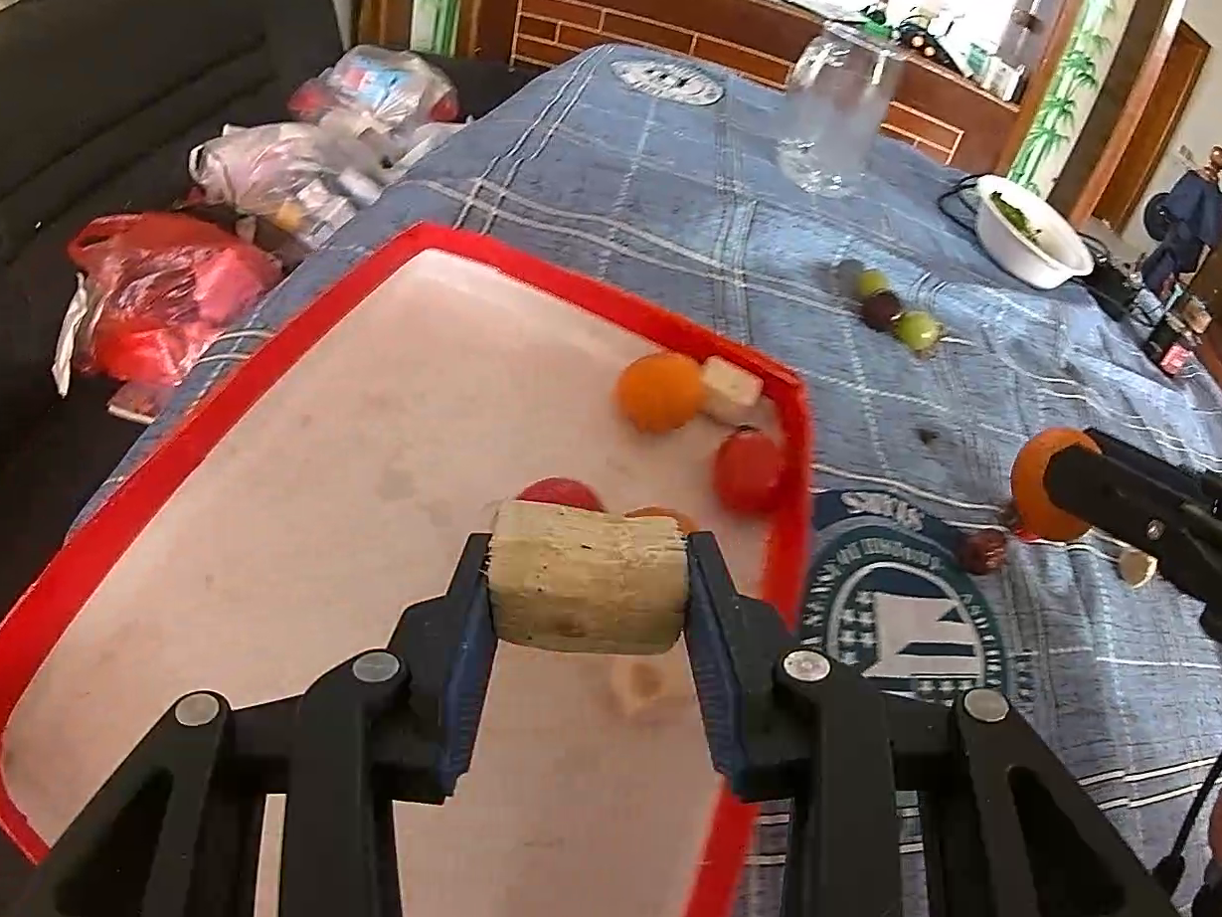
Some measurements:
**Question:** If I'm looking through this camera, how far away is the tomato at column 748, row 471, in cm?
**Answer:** 22.4

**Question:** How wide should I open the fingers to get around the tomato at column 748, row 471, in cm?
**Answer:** 2.6

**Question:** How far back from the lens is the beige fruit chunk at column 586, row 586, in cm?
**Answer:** 10.2

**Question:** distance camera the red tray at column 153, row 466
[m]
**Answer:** 0.155

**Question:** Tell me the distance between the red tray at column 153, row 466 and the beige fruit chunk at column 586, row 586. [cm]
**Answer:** 14.6

